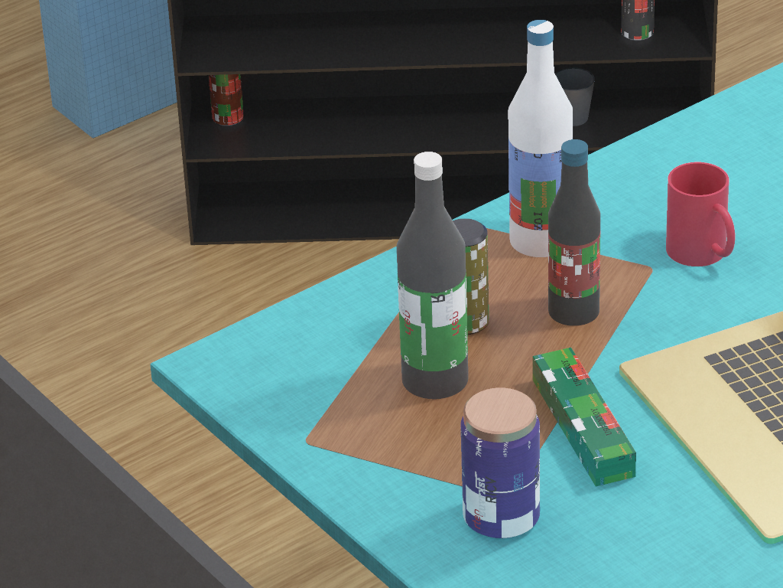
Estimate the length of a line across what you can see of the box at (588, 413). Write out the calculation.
Physical span: about 5.5 cm
Opposite edges: (562, 429), (605, 403)
Apparent span = sqrt((605 - 562)^2 + (429 - 403)^2) = 50 px
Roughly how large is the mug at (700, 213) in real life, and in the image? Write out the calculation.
Physical span: about 12.3 cm
Opposite edges: (700, 162), (700, 266)
Apparent span = 266 - 162 = 104 px
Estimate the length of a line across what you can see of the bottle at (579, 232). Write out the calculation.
Physical span: about 5.8 cm
Opposite edges: (548, 232), (599, 232)
Apparent span = 599 - 548 = 51 px
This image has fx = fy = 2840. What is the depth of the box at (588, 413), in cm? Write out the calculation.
Distance from the camera = focal length * physical span / apparent span = 2840 * 5.5 / 50 = 312.4 cm
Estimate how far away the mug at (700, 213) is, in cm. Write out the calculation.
Distance from the camera = focal length * physical span / apparent span = 2840 * 12.3 / 104 = 335.9 cm
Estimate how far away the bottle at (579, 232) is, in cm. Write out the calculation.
Distance from the camera = focal length * physical span / apparent span = 2840 * 5.8 / 51 = 323.0 cm
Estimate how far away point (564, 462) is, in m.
3.119
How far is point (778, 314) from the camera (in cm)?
330.0
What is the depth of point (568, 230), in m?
3.233
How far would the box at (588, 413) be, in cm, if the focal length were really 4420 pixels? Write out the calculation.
Distance from the camera = focal length * physical span / apparent span = 4420 * 5.5 / 50 = 486.2 cm
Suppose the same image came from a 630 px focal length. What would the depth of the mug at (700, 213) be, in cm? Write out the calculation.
Distance from the camera = focal length * physical span / apparent span = 630 * 12.3 / 104 = 74.5 cm
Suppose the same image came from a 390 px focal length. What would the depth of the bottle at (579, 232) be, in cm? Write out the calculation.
Distance from the camera = focal length * physical span / apparent span = 390 * 5.8 / 51 = 44.4 cm
